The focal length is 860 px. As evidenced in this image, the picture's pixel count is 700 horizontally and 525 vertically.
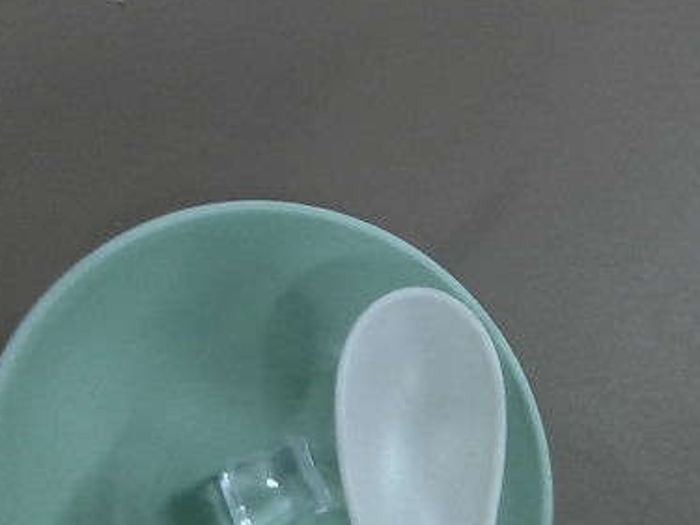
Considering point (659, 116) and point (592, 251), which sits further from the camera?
point (659, 116)

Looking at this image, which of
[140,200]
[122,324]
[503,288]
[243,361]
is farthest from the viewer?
[503,288]

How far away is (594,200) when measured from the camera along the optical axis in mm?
317

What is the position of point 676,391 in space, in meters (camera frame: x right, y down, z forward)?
(0.112, 0.044, 0.294)

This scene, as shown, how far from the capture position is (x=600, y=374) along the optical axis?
29.0 centimetres

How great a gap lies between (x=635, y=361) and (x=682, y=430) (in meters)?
0.027

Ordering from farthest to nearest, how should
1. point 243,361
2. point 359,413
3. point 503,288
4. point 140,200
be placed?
point 503,288
point 140,200
point 243,361
point 359,413

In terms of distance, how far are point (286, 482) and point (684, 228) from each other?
180 mm

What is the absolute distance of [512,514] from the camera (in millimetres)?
212

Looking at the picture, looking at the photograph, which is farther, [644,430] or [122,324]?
[644,430]

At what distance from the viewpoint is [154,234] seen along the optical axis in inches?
8.25

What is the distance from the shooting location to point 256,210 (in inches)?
8.50

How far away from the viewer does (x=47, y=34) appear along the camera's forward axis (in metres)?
0.288

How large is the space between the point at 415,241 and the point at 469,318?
9.5cm

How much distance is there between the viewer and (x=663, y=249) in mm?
316

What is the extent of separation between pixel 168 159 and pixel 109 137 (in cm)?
2.0

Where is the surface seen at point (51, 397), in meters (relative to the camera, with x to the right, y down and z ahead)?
(-0.072, 0.033, 0.209)

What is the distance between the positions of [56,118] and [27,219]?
0.036 m

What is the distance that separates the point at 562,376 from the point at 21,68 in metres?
0.203

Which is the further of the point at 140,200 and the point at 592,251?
the point at 592,251

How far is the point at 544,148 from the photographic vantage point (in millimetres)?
320

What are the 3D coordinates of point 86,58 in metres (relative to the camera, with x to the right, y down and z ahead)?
(-0.087, -0.067, 0.288)

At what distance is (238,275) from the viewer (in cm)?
23.2
